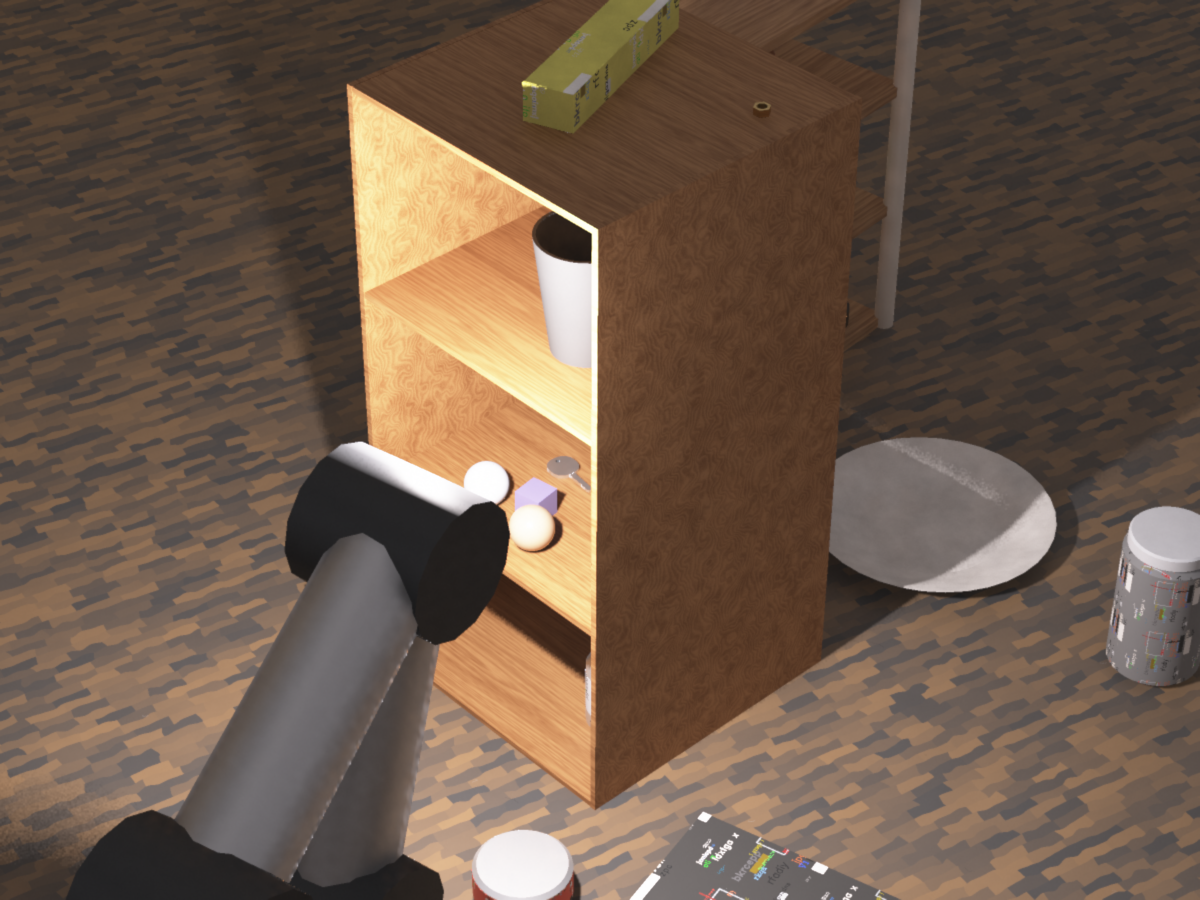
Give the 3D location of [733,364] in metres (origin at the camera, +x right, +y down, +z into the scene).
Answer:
(0.108, -0.069, 2.138)

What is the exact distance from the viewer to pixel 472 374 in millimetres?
2373

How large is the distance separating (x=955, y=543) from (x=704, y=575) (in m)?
0.426

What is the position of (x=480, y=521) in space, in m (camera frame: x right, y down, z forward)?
(-0.084, 0.050, 1.848)

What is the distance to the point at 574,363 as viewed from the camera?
7.013ft

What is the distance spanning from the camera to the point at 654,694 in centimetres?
228.1

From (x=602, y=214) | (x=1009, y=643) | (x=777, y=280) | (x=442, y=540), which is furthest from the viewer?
(x=1009, y=643)

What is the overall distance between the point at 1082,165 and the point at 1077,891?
1.193m

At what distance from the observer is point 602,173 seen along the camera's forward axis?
2.002 metres

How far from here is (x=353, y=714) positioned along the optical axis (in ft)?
5.740

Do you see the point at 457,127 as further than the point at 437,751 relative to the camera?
No

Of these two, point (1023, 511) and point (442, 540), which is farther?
point (1023, 511)

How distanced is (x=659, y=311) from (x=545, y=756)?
0.498 metres

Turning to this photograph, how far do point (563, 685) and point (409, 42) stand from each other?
49.18 inches

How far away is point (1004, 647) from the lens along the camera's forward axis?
2.472 meters

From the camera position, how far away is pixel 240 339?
9.408 feet

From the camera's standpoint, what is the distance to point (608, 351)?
2.013 metres
